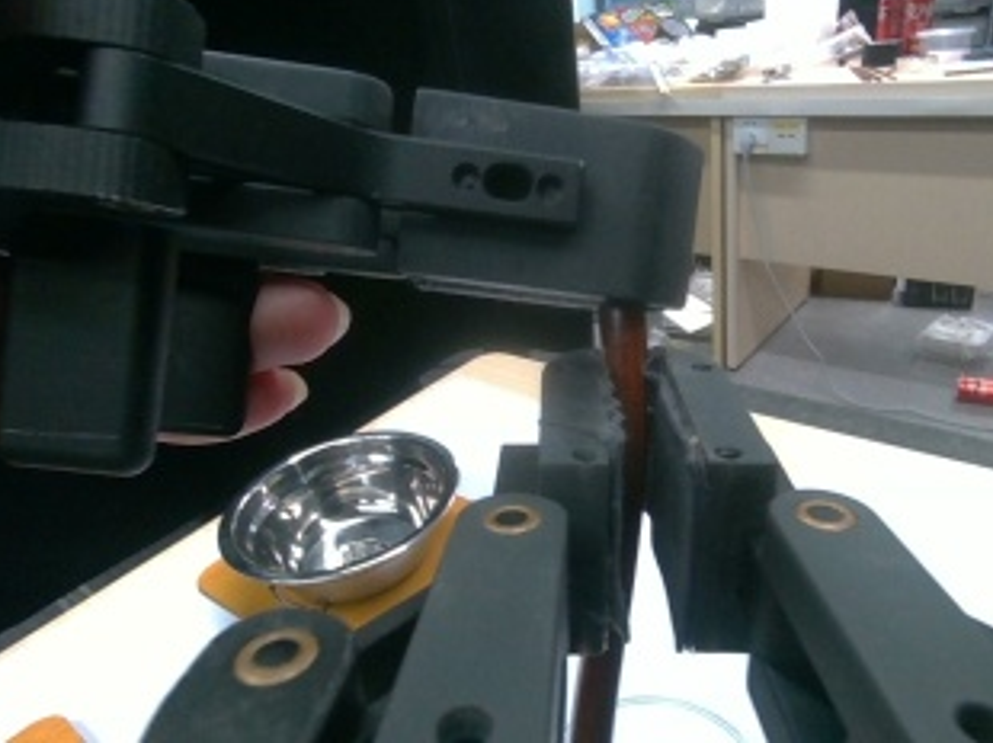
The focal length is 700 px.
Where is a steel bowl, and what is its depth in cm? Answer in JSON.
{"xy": [325, 526], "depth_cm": 44.3}
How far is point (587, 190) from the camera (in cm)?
7.8
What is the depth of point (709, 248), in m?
1.822
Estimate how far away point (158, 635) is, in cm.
38.6
